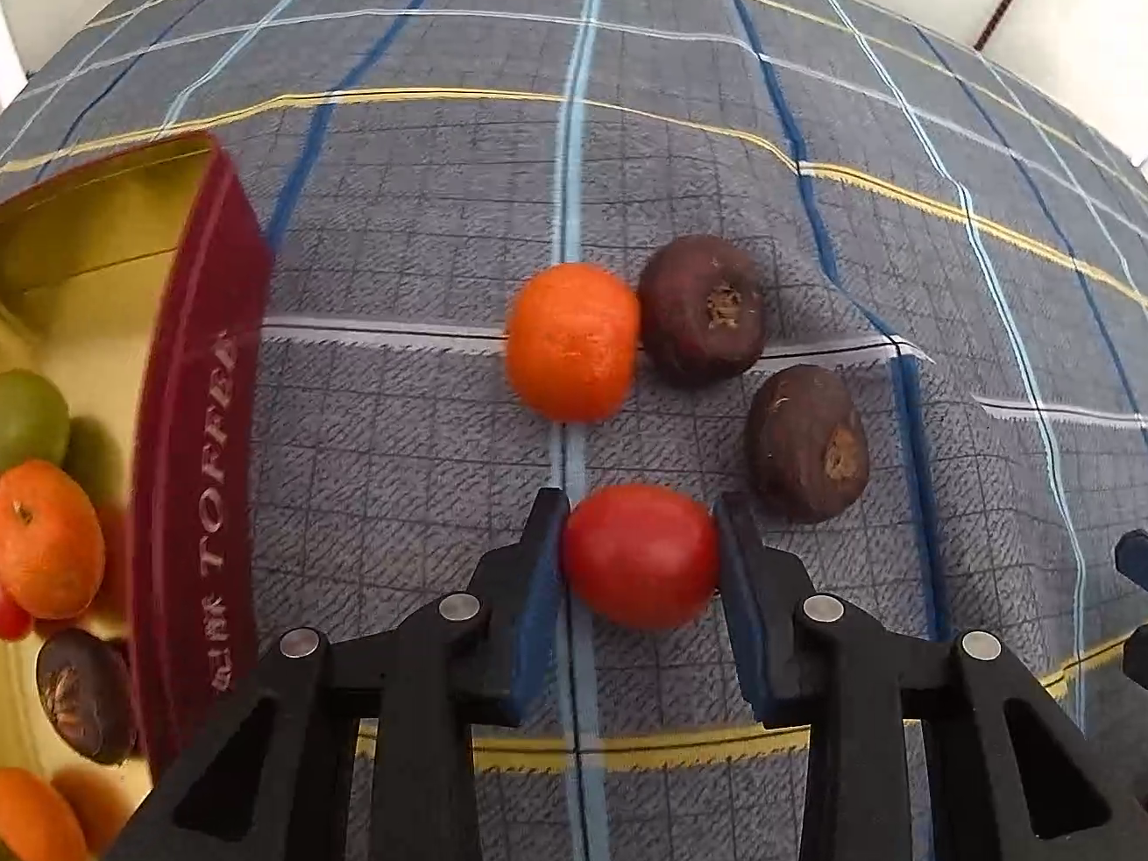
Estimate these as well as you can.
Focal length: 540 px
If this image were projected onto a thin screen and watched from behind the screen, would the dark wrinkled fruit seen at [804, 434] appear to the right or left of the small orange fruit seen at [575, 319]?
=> left
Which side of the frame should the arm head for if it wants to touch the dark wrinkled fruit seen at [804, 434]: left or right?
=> right
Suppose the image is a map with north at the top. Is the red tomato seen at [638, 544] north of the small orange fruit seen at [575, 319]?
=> no
